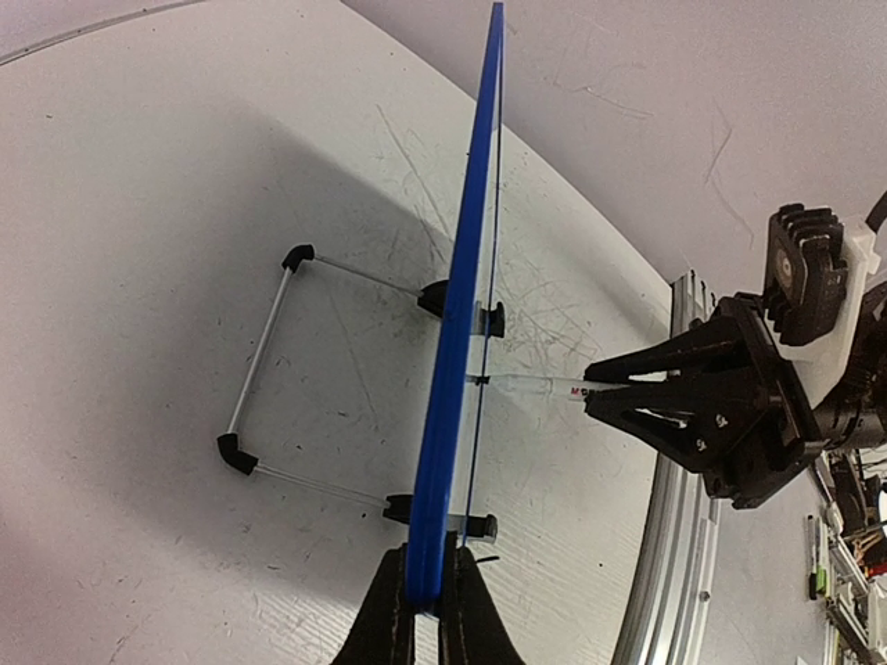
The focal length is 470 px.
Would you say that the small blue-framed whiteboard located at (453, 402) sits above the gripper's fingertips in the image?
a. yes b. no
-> a
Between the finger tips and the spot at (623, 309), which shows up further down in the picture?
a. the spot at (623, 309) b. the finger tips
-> b
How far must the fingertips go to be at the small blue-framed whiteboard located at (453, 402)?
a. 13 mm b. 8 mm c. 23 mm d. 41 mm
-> d
